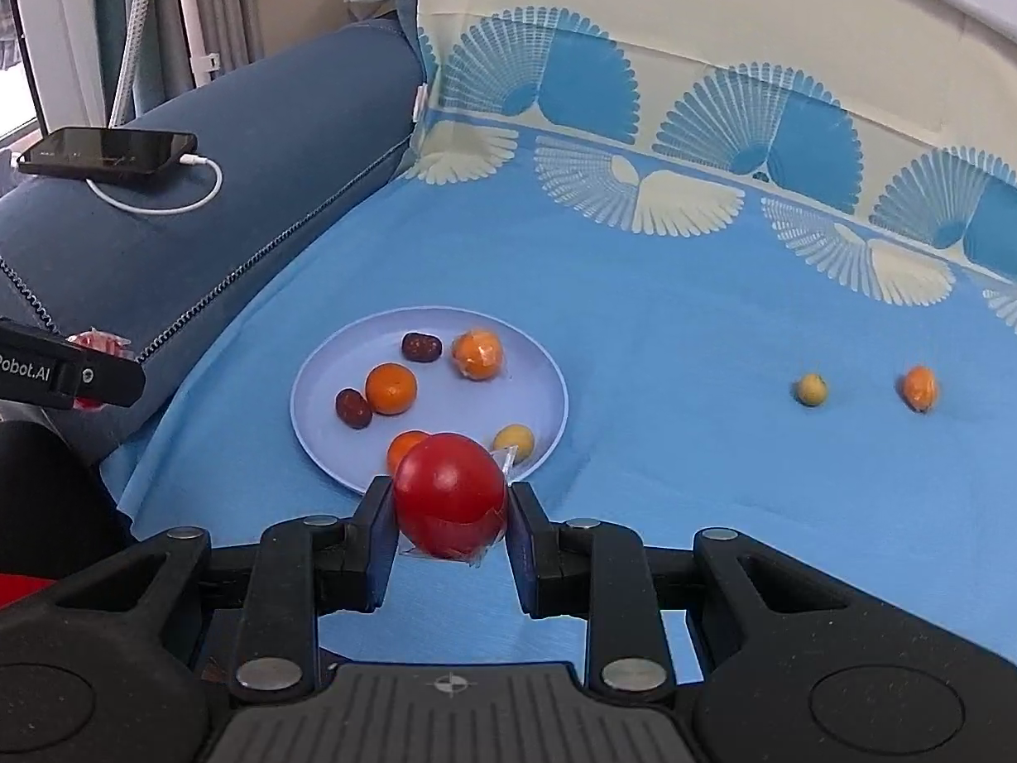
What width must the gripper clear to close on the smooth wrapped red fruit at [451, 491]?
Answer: around 2.3 centimeters
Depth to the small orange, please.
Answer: around 43.9 centimeters
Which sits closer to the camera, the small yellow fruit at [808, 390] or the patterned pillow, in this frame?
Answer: the small yellow fruit
